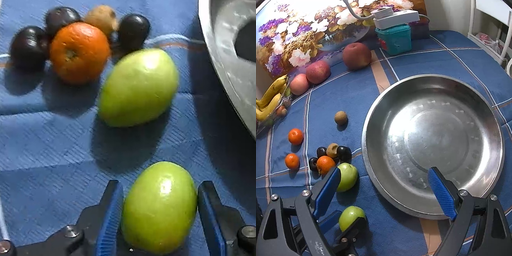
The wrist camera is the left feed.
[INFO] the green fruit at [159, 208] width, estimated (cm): 3.5
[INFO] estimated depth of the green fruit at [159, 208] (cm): 10.1
